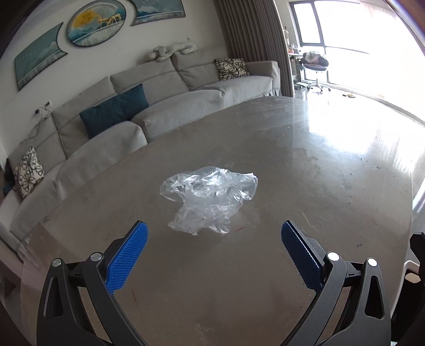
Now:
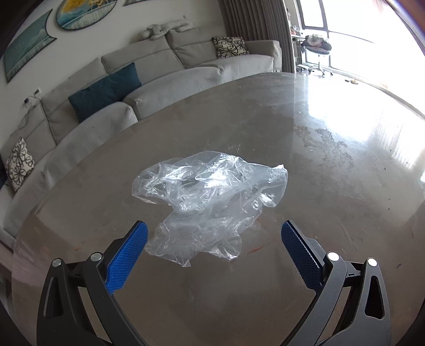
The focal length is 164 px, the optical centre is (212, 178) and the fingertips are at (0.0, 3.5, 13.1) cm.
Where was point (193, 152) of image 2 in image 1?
[199, 167]
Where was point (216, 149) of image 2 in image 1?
[215, 165]
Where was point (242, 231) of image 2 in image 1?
[231, 216]
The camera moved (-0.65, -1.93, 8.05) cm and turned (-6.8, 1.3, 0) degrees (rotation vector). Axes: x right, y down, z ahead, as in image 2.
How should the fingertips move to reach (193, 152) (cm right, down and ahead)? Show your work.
In image 1: (199, 167)
Lens distortion: small
With the camera's turn undone = (199, 167) rotated by (6.8, -1.3, 0) degrees = (195, 147)
Disparity in y = 147 - 152 = -5 px, too small to triangulate
Depth ≈ 24.3 cm
Right of the camera = (x - centre x) × depth / focal length = (193 - 212) × 24.3 / 164 = -2.8 cm
Down from the camera = (y - centre y) × depth / focal length = (152 - 178) × 24.3 / 164 = -3.9 cm
From the fingertips = (right, down, depth) - fingertips = (-2.8, -3.9, 24.3) - (0.0, 3.5, 13.1) = (-2.8, -7.4, 11.2) cm
Between the fingers? no
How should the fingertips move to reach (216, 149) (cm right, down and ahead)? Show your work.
In image 1: (215, 165)
Lens distortion: small
With the camera's turn undone = (215, 165) rotated by (6.8, -1.3, 0) degrees = (211, 145)
Disparity in x = 211 - 216 = -5 px, too small to triangulate
Depth ≈ 23.6 cm
Right of the camera = (x - centre x) × depth / focal length = (216 - 212) × 23.6 / 164 = 0.6 cm
Down from the camera = (y - centre y) × depth / focal length = (149 - 178) × 23.6 / 164 = -4.2 cm
From the fingertips = (right, down, depth) - fingertips = (0.6, -4.2, 23.6) - (0.0, 3.5, 13.1) = (0.6, -7.7, 10.5) cm
Between the fingers? no
